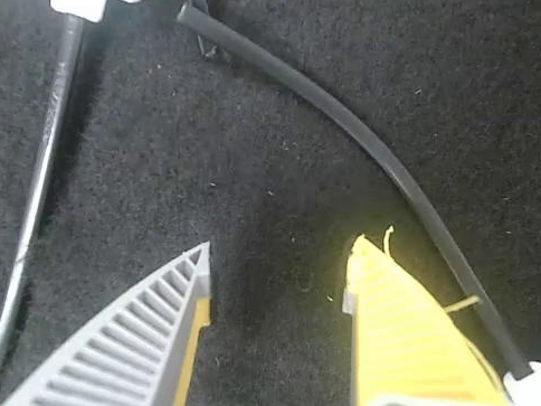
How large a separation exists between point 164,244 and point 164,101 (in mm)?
38

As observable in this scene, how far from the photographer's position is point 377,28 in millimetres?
131

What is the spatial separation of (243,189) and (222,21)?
43 mm

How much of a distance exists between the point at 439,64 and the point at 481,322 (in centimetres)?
7.1

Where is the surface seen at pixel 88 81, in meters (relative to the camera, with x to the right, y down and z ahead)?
(-0.047, -0.031, 0.129)

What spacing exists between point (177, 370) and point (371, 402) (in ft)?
0.122

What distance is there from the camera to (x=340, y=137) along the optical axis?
134 mm

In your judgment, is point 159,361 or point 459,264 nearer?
point 159,361

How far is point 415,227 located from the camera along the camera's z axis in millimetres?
139

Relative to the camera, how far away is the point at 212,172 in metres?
0.134

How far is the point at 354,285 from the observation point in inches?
4.47

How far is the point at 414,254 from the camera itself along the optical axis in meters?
0.140

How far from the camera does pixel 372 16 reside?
0.428 feet

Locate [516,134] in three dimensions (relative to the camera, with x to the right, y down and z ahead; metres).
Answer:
(0.066, -0.018, 0.137)

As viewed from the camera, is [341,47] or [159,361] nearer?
[159,361]

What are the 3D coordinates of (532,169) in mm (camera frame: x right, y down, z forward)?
(71, -9, 138)

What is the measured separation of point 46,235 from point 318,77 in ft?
0.271

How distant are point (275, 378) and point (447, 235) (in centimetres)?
6.2

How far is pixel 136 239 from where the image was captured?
0.136m

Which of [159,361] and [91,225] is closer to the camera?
[159,361]

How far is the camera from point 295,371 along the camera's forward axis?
143 mm
